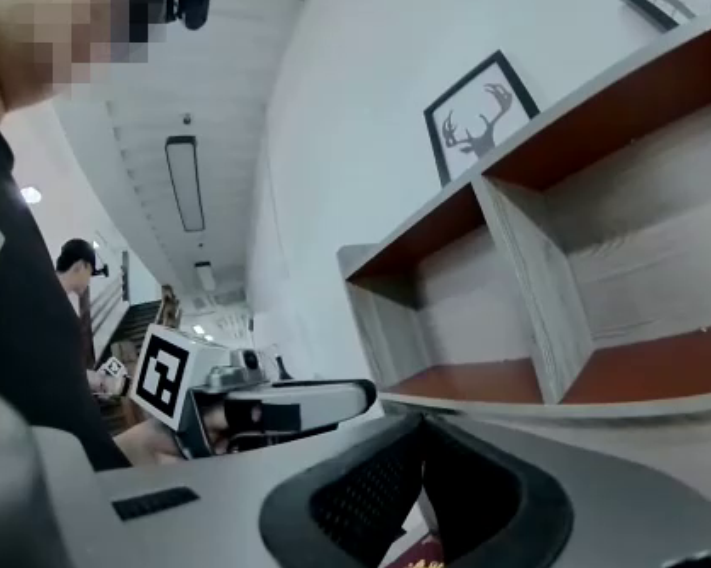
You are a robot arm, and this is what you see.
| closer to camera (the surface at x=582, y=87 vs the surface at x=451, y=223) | surface at x=582, y=87 |
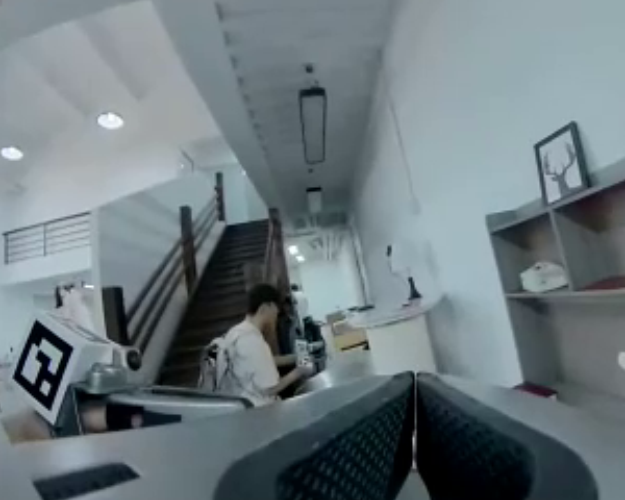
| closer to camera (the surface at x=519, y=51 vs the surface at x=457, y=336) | surface at x=519, y=51 |
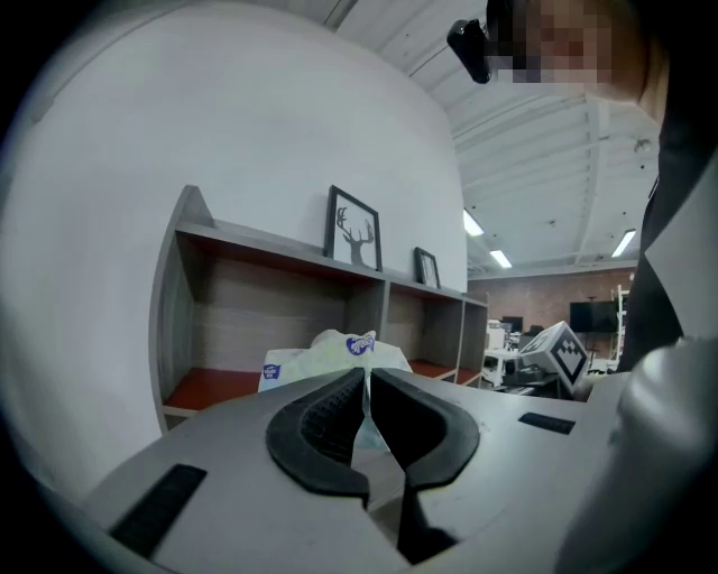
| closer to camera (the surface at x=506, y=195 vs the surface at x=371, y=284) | surface at x=371, y=284 |
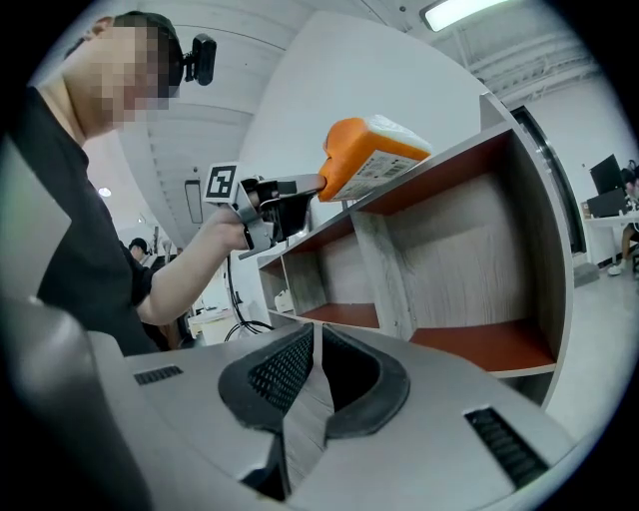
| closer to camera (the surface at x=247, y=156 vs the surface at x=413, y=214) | surface at x=413, y=214 |
